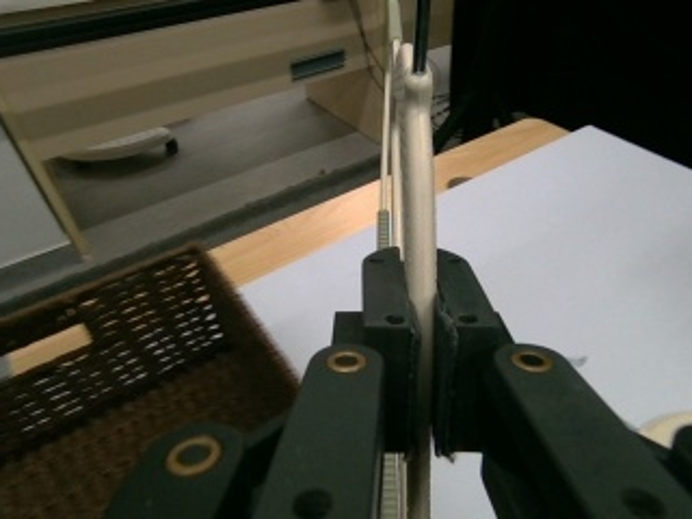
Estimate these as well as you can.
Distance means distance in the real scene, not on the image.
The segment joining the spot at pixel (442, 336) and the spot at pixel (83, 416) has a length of 37.2 centimeters.
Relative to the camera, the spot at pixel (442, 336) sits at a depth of 8.3 centimeters.
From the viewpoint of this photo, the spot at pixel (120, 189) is 170.5 centimeters away.
